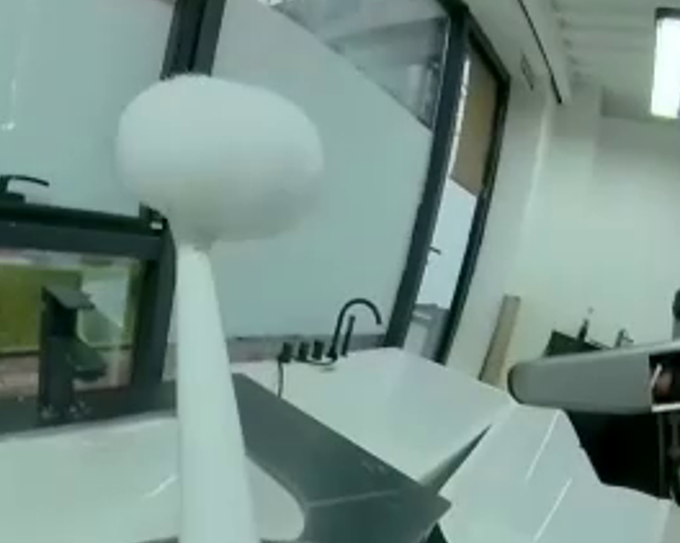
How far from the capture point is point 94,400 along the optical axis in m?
0.55

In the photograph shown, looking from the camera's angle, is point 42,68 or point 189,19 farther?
point 189,19

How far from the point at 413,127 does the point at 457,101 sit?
0.55 metres

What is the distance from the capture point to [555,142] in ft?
12.93

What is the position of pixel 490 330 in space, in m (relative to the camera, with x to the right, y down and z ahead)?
(1.428, 0.522, 3.711)

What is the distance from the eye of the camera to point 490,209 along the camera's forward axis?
3766 mm

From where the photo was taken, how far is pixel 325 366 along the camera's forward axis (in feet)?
6.49

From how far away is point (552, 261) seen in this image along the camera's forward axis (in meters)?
3.94

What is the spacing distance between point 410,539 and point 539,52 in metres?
3.89

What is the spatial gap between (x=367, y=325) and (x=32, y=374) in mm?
2031

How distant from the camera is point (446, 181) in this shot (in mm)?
3022

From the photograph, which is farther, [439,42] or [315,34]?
[439,42]

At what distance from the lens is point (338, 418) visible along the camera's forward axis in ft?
4.74

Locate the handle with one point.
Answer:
(217, 456)

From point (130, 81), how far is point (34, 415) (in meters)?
1.05

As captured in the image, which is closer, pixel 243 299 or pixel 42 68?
pixel 42 68

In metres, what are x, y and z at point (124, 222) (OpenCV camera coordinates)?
(-0.656, -0.174, 1.090)

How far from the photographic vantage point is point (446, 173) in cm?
289.3
